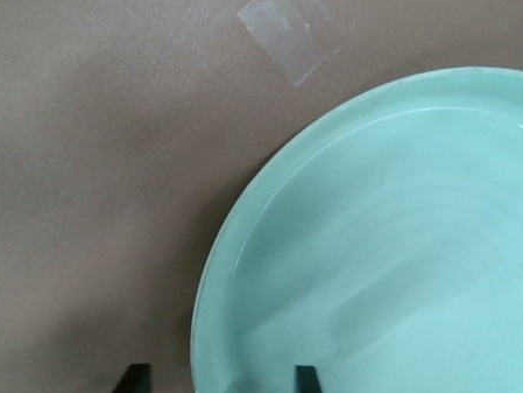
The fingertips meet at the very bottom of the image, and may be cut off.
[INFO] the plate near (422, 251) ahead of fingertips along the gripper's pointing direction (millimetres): 10
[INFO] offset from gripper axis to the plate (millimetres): right: 75; up: 49
